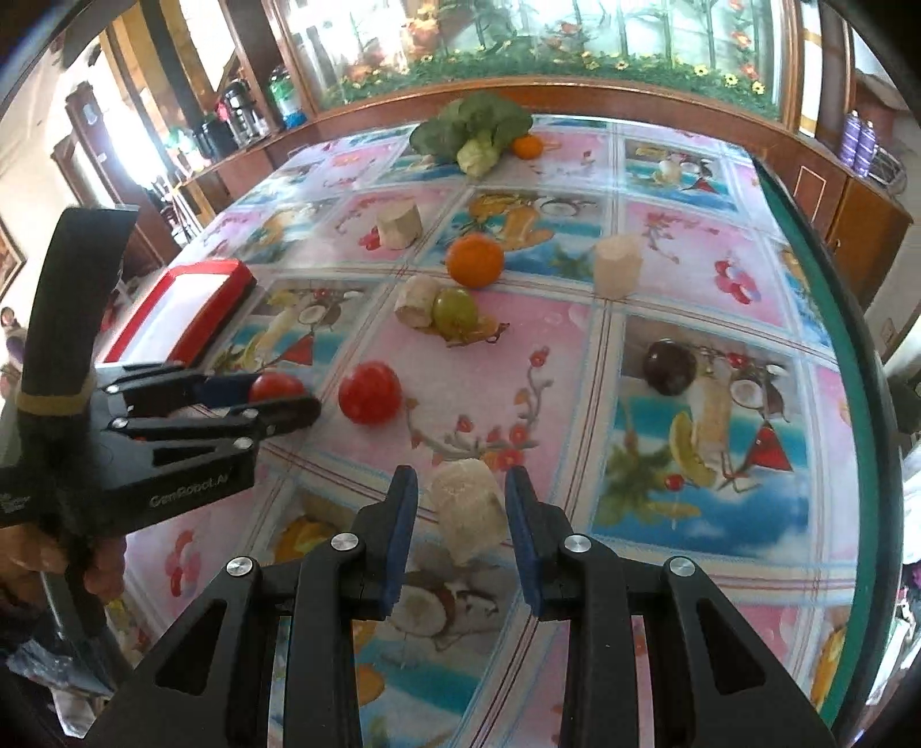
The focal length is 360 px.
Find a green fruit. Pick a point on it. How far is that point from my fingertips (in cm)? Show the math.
Where the fingertips would meet: pixel (460, 481), depth ≈ 12.9 cm
Green fruit: pixel (455, 315), depth ≈ 18.8 cm
Forward = object depth − fingertip depth = 18.8 − 12.9 = 5.9 cm
Right of the fingertips ≈ -0.2 cm
Down from the fingertips ≈ -7.3 cm
Distance = √(forward² + right² + down²) = √(5.9² + (-0.2)² + (-7.3)²) = 9.4 cm
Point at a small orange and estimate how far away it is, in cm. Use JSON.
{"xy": [475, 260], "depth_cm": 20.1}
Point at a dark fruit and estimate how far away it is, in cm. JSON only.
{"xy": [669, 365], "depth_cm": 14.5}
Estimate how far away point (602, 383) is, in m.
0.17
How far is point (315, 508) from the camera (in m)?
0.16
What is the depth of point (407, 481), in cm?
10.6
